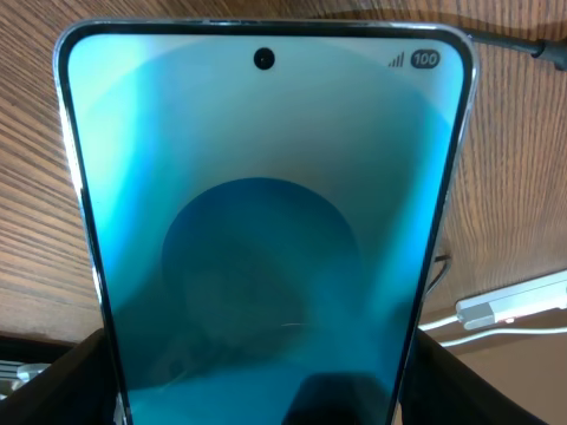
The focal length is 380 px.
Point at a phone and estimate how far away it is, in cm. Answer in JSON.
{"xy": [264, 133], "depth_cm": 6.9}
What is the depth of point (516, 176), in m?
0.217
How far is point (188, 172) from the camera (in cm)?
7.2
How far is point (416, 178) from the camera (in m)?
0.071
